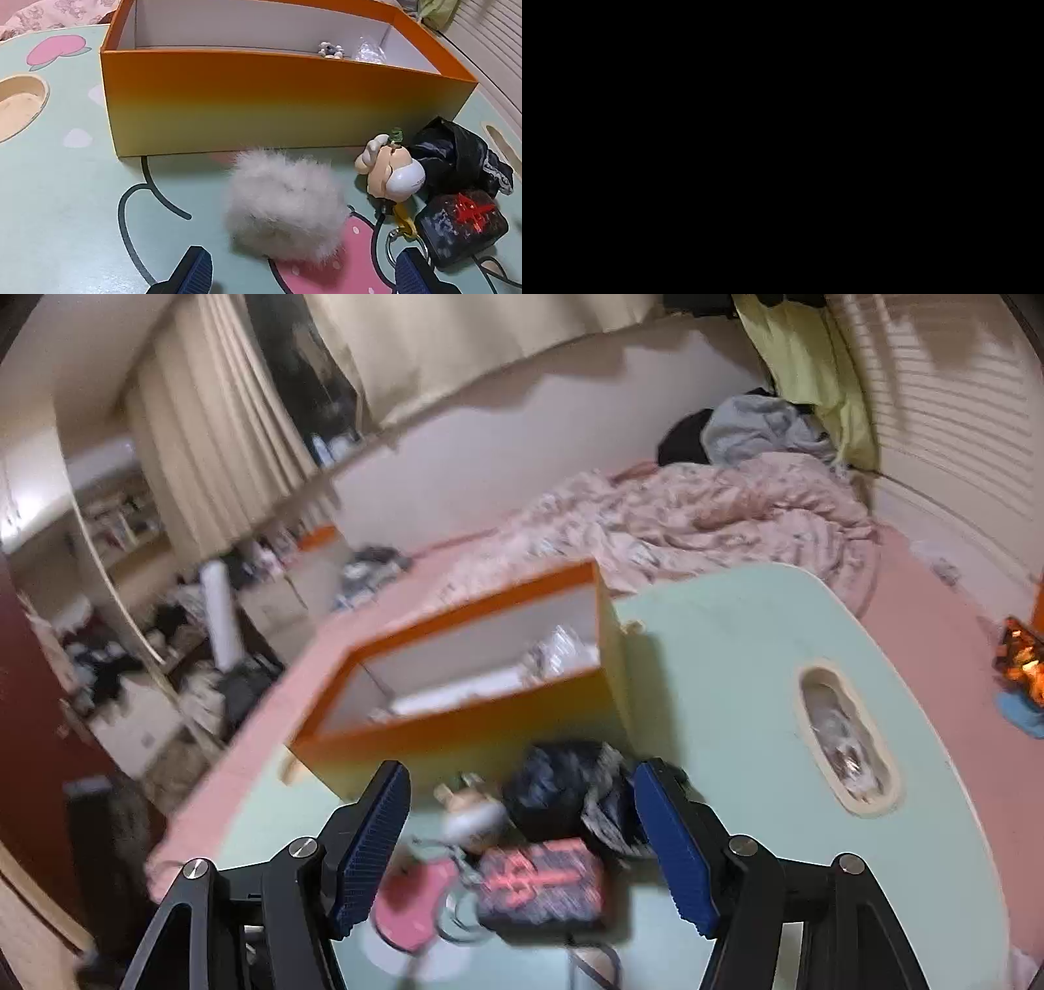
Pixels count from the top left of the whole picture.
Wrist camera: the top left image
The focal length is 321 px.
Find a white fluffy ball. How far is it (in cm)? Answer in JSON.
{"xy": [283, 209], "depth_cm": 12.9}
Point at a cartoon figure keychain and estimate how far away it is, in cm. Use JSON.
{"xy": [392, 171], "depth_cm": 16.6}
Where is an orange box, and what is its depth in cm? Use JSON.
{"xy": [283, 103], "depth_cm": 17.0}
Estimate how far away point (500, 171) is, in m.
0.19
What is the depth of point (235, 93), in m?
0.15
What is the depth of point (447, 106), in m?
0.21
